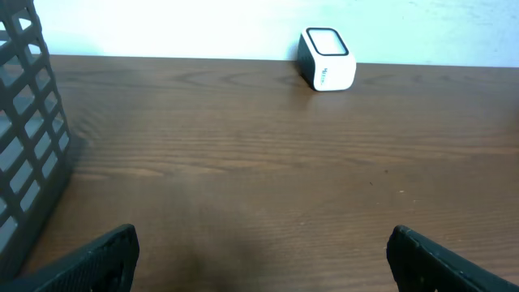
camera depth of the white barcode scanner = 0.481 meters
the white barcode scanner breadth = 0.119 meters
